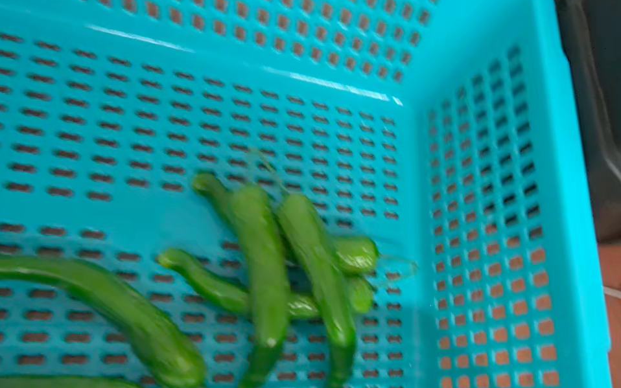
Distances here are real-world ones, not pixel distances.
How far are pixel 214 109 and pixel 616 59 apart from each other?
21.2 centimetres

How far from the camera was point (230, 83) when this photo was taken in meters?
0.28

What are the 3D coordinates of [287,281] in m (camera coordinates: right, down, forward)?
(-0.009, 0.039, 0.209)

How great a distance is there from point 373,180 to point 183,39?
0.13 meters

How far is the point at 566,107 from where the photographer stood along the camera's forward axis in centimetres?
19.3

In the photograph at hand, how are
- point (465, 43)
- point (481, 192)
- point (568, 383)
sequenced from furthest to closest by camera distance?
point (465, 43)
point (481, 192)
point (568, 383)

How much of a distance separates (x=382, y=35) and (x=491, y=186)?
106mm

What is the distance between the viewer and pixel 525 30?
21.4 cm

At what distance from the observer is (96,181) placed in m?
0.25

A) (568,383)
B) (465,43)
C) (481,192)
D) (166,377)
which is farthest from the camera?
(465,43)

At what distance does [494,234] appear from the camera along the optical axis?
0.21m

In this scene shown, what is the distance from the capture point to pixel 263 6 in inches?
10.03

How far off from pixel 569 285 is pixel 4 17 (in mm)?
294

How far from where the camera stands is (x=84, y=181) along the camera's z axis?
243 mm

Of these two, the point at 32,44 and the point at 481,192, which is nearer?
the point at 481,192

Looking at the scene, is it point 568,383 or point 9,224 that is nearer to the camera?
point 568,383

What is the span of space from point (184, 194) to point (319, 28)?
116 millimetres

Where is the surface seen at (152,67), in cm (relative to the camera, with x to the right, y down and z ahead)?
(-7.9, -6.2, 27.2)

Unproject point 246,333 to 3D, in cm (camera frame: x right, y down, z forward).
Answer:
(-3.0, 6.7, 22.9)

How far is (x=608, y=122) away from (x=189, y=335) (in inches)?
8.85

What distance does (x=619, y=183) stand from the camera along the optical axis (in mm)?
180

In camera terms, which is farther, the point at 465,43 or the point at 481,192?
the point at 465,43

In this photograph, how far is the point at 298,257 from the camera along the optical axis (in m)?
0.21
